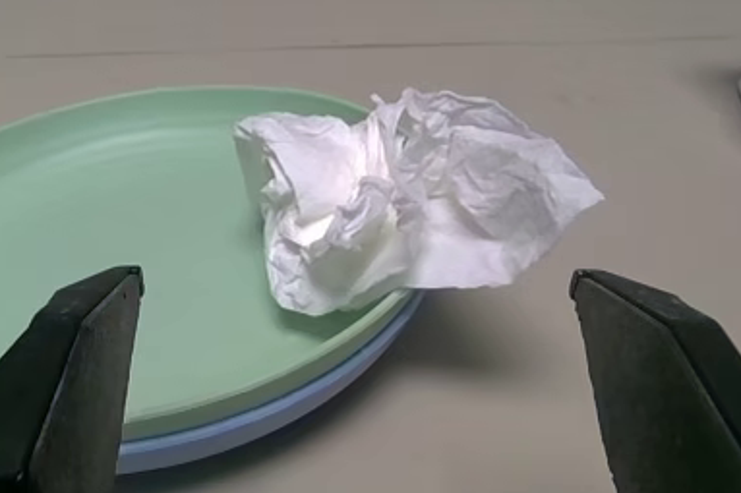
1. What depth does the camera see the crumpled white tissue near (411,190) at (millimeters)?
169 mm.
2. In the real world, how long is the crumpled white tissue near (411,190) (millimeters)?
76 mm.
